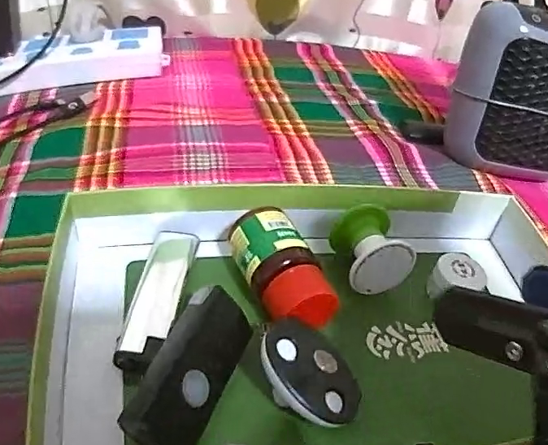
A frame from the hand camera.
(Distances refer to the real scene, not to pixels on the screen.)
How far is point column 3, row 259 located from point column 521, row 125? Just about 33.5 centimetres.
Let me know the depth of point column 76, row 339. About 19.8 centimetres from the camera.
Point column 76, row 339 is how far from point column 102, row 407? They're about 3.6 centimetres apart.
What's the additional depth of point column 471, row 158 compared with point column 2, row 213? About 8.5 centimetres.
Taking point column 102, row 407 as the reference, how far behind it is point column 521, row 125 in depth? Approximately 14.6 centimetres.
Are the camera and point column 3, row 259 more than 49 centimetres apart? no
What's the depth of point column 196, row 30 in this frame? 50.6 centimetres.
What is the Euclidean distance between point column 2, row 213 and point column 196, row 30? They're about 32.4 centimetres apart.
